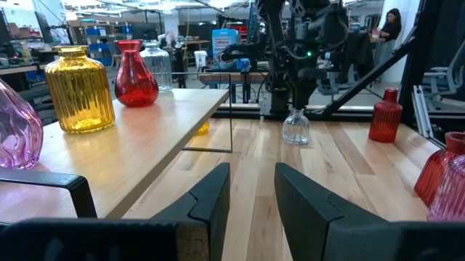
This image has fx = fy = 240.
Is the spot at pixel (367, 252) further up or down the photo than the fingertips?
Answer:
The spot at pixel (367, 252) is further down in the photo.
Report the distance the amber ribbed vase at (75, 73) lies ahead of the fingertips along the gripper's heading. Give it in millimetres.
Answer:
Still 155 millimetres.
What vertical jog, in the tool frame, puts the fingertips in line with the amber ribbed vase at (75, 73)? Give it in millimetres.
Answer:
It's 30 millimetres up.
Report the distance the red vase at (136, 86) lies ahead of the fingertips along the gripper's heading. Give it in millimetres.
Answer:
Still 269 millimetres.
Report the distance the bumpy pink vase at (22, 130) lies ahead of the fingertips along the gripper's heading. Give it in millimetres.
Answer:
Still 78 millimetres.
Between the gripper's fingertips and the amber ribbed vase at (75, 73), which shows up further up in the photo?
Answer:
In the photo, the amber ribbed vase at (75, 73) appears further up.
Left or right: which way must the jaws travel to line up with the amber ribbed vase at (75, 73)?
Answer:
My answer: left.
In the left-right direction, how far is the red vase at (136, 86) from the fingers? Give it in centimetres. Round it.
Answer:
Estimate: 16 centimetres to the left.
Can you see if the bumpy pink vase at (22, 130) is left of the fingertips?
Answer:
yep
